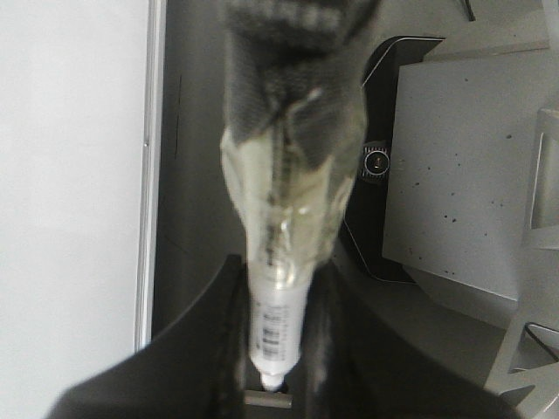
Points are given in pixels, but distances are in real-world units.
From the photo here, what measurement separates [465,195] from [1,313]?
524mm

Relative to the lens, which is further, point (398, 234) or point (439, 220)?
point (398, 234)

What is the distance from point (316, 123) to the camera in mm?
64

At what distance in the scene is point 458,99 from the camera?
603 mm

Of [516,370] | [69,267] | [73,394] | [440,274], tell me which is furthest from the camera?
[440,274]

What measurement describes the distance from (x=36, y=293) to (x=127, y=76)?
0.176m

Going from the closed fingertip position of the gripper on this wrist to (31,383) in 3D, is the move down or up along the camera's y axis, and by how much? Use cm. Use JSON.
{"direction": "down", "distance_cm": 10.4}

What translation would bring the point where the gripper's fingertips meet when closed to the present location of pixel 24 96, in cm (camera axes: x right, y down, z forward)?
(-16.5, -9.5, 16.6)

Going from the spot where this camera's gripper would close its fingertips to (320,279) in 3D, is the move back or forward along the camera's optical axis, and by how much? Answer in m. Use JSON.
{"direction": "back", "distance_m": 0.020}

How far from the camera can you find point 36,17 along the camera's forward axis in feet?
0.927

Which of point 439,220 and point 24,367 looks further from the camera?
point 439,220

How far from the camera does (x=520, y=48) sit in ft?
1.720

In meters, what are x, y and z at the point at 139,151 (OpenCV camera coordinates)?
(-0.119, -0.034, 0.365)

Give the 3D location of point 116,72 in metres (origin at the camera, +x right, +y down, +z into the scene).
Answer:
(-0.127, -0.093, 0.337)

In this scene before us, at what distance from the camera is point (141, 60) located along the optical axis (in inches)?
13.99

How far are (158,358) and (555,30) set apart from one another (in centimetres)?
49.3

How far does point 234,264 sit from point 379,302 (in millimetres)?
941

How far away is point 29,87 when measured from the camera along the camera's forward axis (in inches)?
11.18

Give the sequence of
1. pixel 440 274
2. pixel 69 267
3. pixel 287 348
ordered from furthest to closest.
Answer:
pixel 440 274, pixel 69 267, pixel 287 348

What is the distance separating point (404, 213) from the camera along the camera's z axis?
0.728 m

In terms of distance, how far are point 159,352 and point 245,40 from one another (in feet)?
0.160

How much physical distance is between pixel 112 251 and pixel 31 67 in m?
0.150

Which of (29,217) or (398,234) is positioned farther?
(398,234)

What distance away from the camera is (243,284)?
0.313ft

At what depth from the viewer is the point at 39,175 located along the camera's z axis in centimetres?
29.7

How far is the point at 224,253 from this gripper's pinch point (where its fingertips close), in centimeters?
88.2

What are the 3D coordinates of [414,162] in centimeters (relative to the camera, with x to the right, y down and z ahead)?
(22.1, -4.7, 70.8)
